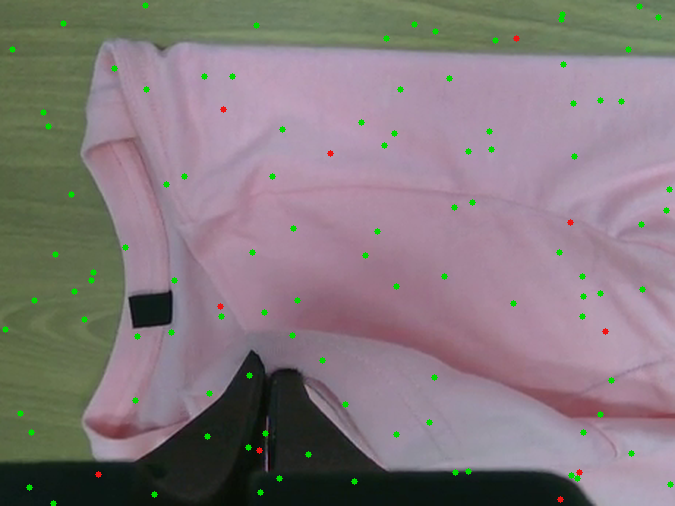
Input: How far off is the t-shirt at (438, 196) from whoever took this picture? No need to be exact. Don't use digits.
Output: Ten inches.
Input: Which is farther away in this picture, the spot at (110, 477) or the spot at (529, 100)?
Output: The spot at (529, 100).
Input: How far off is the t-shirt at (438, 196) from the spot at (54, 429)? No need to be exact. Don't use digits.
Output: Nine inches.
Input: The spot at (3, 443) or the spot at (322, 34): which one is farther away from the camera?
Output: The spot at (3, 443).
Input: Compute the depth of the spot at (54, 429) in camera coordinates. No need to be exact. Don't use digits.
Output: Eleven inches.
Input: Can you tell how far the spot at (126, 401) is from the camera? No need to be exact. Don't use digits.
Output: Eleven inches.
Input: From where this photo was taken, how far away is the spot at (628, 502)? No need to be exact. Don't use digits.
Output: Eleven inches.
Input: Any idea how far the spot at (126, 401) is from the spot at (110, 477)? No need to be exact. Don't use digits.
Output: Eleven inches.
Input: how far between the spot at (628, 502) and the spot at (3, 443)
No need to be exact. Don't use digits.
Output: Thirteen inches.
